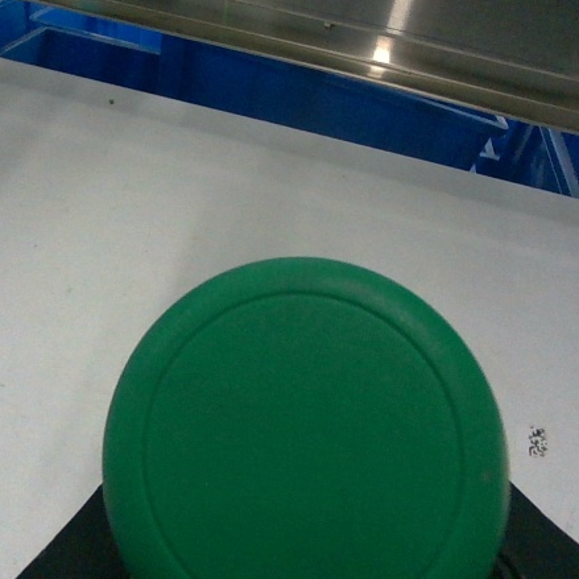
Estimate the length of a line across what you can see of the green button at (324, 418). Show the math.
Actual size ~ 5.0 cm
Opposite edges: (107, 418), (500, 418)
Apparent size = 500 - 107 = 393 px
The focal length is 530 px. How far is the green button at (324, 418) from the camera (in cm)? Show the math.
Distance = focal length * actual size / apparent size = 530 * 5.0 / 393 = 6.7 cm
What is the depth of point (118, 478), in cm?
6.3
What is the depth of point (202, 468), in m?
0.063
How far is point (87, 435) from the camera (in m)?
0.272
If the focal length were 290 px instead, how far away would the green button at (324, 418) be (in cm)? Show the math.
Distance = focal length * actual size / apparent size = 290 * 5.0 / 393 = 3.7 cm
